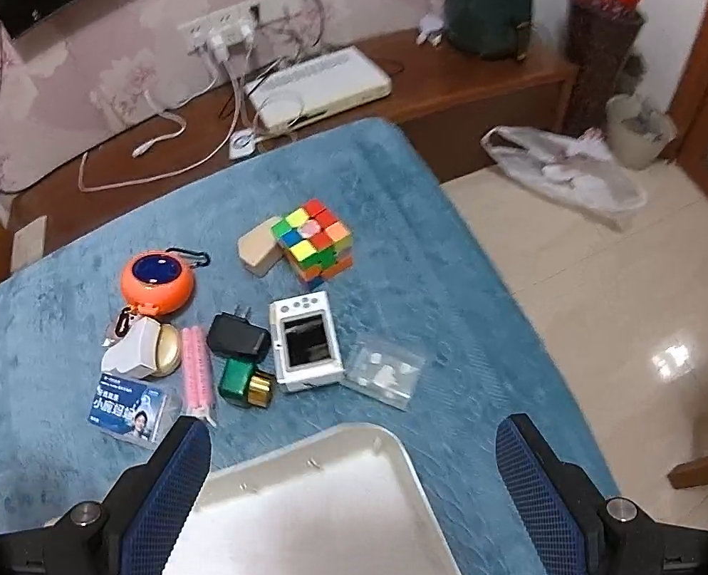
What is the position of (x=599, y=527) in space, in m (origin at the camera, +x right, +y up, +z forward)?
(0.047, -0.046, 0.066)

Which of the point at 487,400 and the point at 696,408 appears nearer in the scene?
the point at 487,400

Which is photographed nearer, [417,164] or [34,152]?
[417,164]

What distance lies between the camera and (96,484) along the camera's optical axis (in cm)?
35.0

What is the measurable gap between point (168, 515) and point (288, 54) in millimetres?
1295

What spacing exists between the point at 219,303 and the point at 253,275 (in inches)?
1.80

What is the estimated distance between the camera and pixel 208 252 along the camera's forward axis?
18.46 inches

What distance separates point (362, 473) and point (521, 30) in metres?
1.165

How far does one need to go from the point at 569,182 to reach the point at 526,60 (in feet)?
1.335

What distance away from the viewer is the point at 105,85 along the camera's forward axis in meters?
0.970

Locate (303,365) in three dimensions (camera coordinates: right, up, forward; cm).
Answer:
(-4.2, -6.5, 36.2)

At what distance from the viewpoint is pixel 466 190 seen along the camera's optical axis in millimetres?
1325

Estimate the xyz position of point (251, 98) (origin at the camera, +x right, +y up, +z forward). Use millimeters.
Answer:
(-257, 478, 1019)

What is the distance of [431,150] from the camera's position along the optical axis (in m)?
1.162

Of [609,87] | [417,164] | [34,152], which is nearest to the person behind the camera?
[417,164]

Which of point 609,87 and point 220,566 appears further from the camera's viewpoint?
point 609,87

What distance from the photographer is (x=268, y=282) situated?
1.448 feet

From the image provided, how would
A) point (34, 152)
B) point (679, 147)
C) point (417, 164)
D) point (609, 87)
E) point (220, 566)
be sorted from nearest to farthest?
point (220, 566) < point (417, 164) < point (34, 152) < point (609, 87) < point (679, 147)

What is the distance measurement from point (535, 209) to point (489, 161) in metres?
0.207

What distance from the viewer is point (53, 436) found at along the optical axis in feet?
1.238

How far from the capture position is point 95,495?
0.344 metres

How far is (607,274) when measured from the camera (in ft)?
3.735

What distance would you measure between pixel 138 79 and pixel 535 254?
122.7 centimetres
